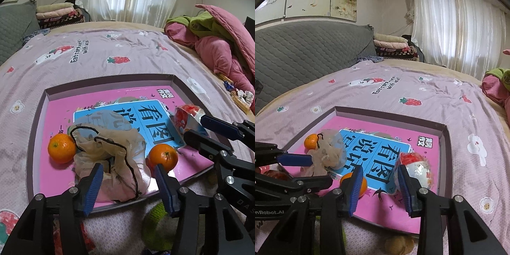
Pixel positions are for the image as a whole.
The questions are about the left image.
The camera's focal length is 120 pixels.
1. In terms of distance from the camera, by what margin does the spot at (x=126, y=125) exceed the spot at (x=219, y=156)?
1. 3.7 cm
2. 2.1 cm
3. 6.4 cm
3. 6.4 cm
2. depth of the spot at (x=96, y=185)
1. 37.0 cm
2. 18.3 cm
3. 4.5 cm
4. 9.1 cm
4. 9.1 cm
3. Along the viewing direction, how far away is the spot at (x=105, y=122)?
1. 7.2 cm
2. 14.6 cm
2. 14.6 cm
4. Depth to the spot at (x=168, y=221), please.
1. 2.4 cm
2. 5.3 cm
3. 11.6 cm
3. 11.6 cm
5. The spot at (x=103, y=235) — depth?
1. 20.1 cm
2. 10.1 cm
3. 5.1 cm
2. 10.1 cm
